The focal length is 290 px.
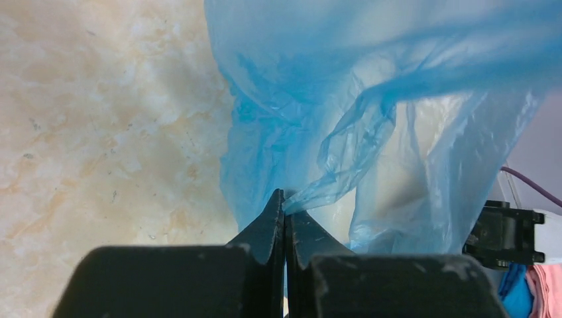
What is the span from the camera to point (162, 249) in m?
0.034

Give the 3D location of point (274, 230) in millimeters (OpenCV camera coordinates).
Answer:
(-4, 23, 90)

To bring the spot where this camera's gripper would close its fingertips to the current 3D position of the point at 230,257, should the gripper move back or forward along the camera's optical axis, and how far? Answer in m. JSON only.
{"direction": "back", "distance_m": 0.116}

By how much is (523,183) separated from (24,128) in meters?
0.851

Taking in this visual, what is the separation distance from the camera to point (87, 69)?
0.248 metres

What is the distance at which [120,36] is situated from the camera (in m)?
0.262

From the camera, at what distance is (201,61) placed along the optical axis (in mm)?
301

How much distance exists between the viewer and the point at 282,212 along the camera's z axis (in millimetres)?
108

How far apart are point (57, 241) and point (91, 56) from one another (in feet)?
0.526

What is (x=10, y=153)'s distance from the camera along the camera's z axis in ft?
0.726

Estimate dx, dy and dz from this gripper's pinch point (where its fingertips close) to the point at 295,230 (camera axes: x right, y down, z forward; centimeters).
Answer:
(0.3, 0.3, -5.9)

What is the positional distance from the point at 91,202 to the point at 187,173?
0.278 feet

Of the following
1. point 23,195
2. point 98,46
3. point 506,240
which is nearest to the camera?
point 23,195

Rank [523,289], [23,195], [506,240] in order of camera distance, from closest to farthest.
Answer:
[23,195] → [506,240] → [523,289]

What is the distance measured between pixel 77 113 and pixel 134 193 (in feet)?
0.275

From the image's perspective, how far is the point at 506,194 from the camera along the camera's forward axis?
0.639 metres

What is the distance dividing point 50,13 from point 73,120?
0.090 meters

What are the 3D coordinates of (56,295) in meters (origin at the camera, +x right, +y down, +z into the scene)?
(-0.189, 0.112, 0.234)

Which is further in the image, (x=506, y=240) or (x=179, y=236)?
(x=506, y=240)

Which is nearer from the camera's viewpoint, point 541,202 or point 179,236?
point 179,236

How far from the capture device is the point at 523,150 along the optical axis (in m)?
0.605

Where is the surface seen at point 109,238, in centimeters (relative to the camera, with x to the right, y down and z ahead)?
(-15.8, 7.1, 25.4)

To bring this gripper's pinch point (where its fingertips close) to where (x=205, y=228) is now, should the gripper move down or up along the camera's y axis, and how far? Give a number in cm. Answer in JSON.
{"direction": "down", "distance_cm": 5.3}

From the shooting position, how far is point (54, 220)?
234 millimetres

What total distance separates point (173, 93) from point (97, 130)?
0.076m

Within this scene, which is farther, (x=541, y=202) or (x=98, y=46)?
(x=541, y=202)

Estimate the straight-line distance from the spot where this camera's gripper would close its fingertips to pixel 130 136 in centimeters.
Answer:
18.9
